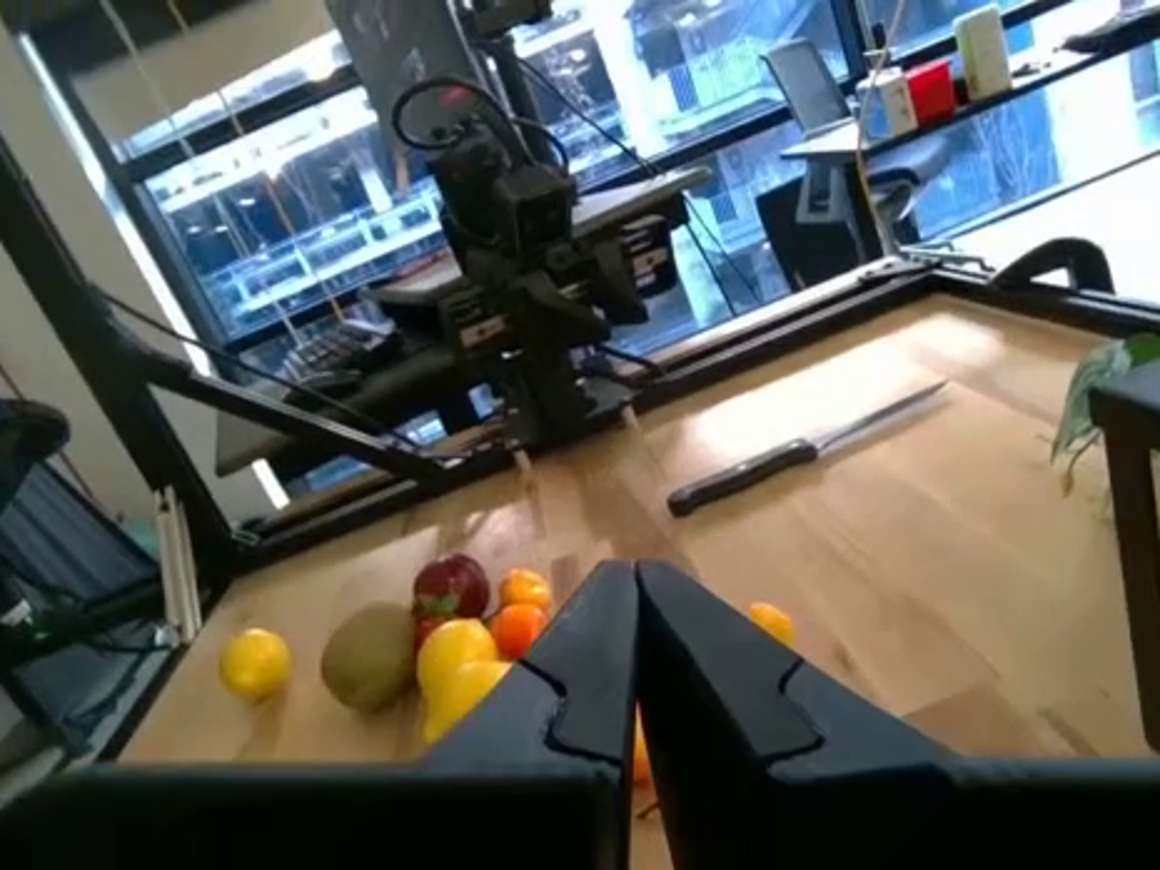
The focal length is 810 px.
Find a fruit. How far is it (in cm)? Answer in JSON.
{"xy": [365, 664], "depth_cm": 45.4}
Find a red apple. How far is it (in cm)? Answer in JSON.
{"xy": [447, 584], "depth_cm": 49.7}
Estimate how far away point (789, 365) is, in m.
0.727
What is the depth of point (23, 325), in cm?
331.9
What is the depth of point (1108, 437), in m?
0.214
